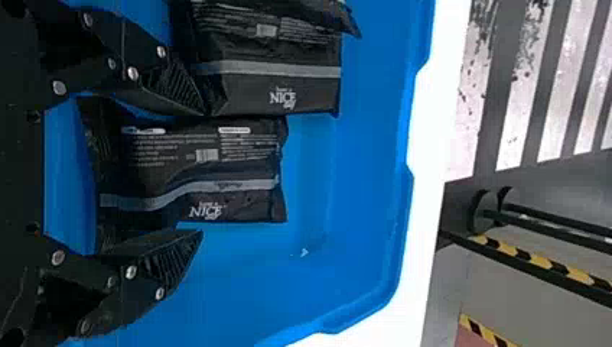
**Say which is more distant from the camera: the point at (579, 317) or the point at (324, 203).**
the point at (579, 317)

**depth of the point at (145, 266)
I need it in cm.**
12.8cm

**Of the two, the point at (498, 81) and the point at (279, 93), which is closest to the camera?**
the point at (279, 93)

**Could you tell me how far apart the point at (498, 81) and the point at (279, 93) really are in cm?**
220.4cm

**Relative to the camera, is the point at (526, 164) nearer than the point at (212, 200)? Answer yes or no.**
no

